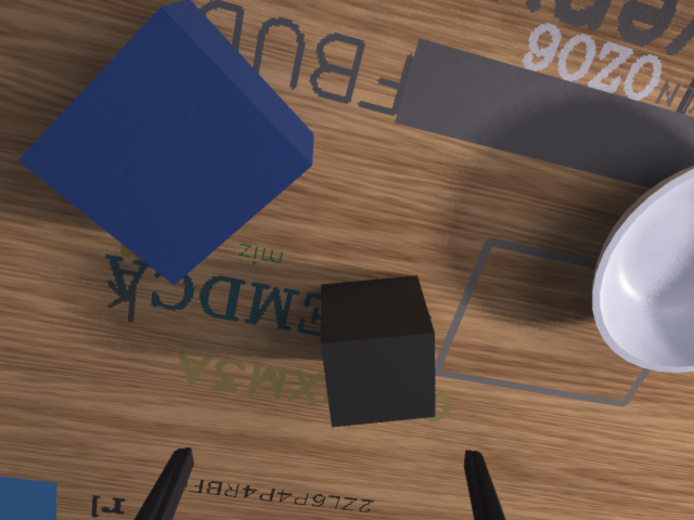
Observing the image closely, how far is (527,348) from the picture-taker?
24.4 centimetres

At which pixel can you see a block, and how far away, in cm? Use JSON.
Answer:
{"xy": [377, 351], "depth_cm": 19.1}

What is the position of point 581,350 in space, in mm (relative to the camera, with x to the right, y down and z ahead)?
(108, 41, 246)

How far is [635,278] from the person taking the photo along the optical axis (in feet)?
0.733

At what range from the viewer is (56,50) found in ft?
0.585

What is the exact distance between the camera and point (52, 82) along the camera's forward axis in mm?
183

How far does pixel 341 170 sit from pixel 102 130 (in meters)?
0.080

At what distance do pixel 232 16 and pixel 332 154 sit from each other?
0.180 ft

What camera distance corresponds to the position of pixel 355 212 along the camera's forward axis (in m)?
0.209

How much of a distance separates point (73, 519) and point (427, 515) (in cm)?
18.5

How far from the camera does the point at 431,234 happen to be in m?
0.215

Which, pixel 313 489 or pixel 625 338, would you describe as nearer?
pixel 625 338

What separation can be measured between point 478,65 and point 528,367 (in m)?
0.139

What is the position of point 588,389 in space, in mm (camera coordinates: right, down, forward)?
(116, 62, 257)

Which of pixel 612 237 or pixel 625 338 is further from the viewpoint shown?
pixel 625 338

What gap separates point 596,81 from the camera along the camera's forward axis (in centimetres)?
18.8

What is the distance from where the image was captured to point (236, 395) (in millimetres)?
250
